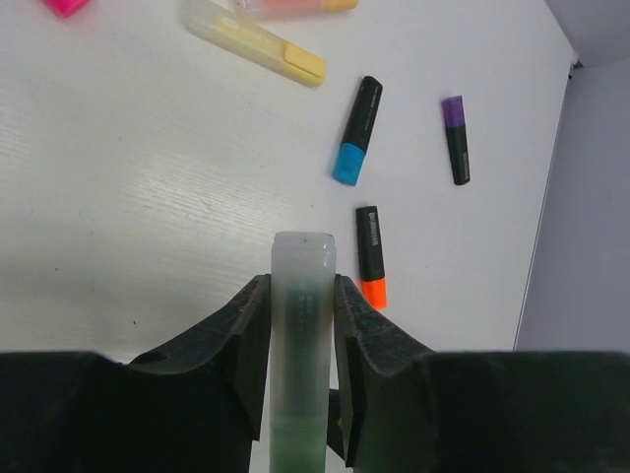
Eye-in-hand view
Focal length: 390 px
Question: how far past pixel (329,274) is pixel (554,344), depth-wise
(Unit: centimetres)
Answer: 50.4

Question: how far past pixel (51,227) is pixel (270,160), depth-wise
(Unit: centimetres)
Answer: 8.9

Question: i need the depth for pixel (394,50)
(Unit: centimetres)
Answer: 39.2

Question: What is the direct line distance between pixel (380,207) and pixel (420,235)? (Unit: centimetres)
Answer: 7.7

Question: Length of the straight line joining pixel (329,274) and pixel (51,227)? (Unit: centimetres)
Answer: 18.3

